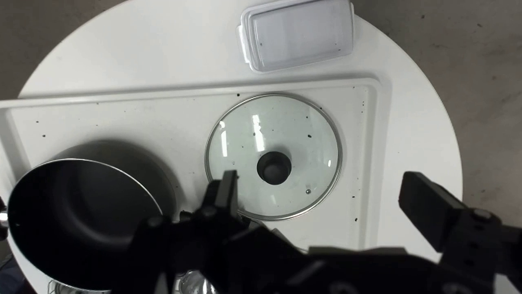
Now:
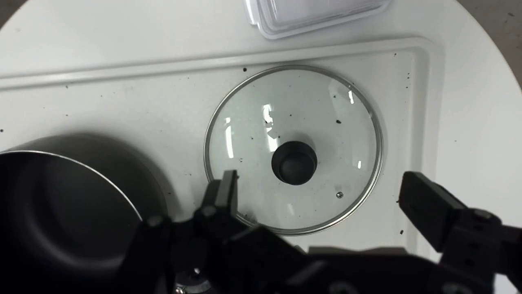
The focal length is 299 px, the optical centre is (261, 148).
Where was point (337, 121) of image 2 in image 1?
[308, 136]
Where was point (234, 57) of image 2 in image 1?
[230, 86]
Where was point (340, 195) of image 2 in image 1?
[308, 191]
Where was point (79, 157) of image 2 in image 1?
[115, 163]
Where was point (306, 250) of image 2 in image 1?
[282, 231]
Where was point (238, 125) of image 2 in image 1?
[232, 136]
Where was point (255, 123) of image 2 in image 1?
[245, 135]
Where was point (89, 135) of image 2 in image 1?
[115, 141]
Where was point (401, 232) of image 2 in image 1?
[355, 219]
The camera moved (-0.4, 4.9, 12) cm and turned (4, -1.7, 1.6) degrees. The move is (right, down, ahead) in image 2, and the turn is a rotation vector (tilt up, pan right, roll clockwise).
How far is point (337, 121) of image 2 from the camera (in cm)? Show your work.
Same point in image 1: (308, 136)
Lens distortion: small
With the camera's turn undone = (308, 136) rotated by (-4, 1.7, -1.6) degrees = (317, 155)
Parallax in y = 155 - 121 = 34 px
Pixels from centre = 155 - 148 = 7 px
Depth = (focal length * move down - pixels from centre * move ahead) / parallax = (299 * 4.9 - 7 * 12) / 34 = (1465.1 - 84) / 34 = 1381.1 / 34 = 40.6 cm
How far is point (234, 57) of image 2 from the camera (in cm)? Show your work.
Same point in image 1: (230, 86)
Lens distortion: small
With the camera's turn undone = (230, 86) rotated by (-4, 1.7, -1.6) degrees = (238, 108)
Parallax in y = 108 - 57 = 51 px
Pixels from centre = 108 - 148 = -40 px
Depth = (focal length * move down - pixels from centre * move ahead) / parallax = (299 * 4.9 - (-40) * 12) / 51 = (1465.1 - (-480)) / 51 = 1945.1 / 51 = 38.1 cm
